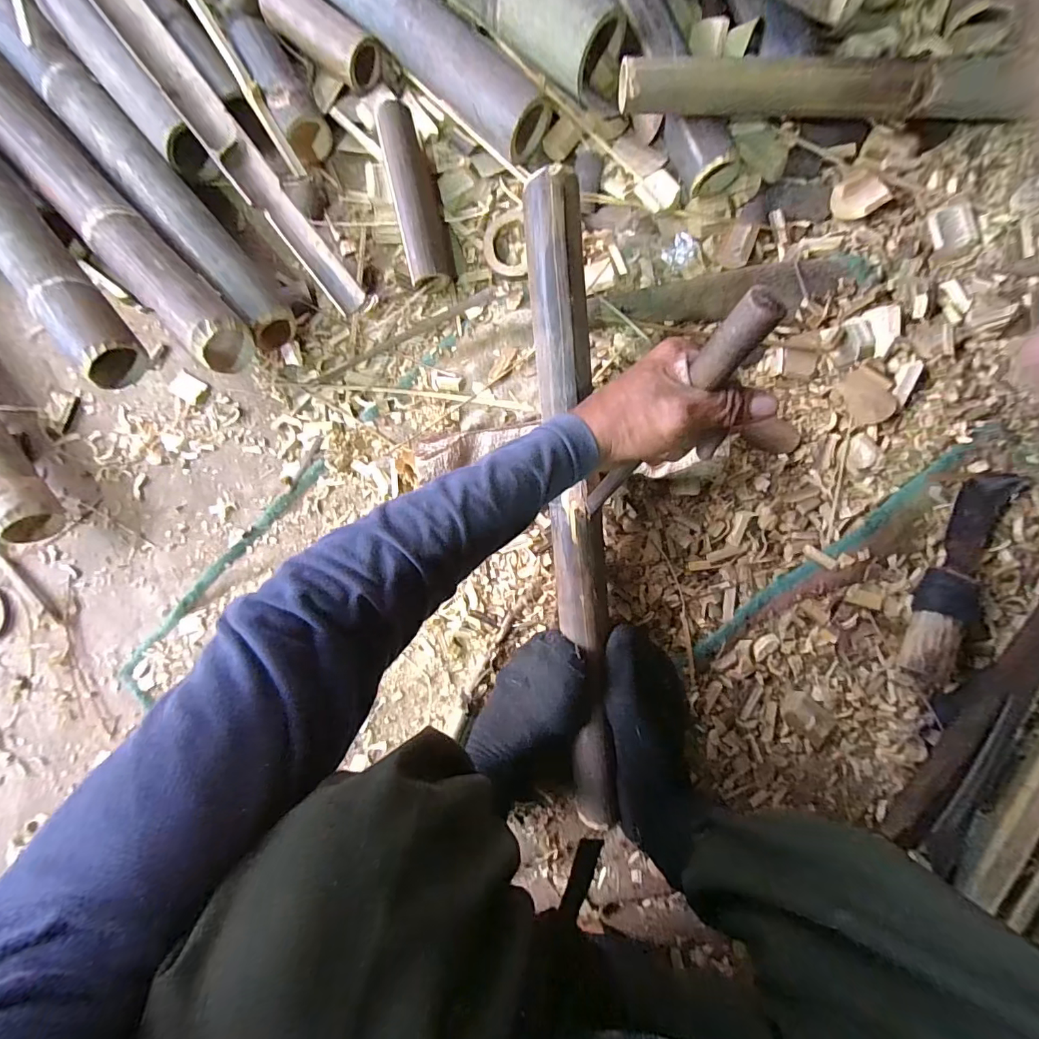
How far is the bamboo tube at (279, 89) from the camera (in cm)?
57.1
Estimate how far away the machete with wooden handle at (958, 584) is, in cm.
49.1
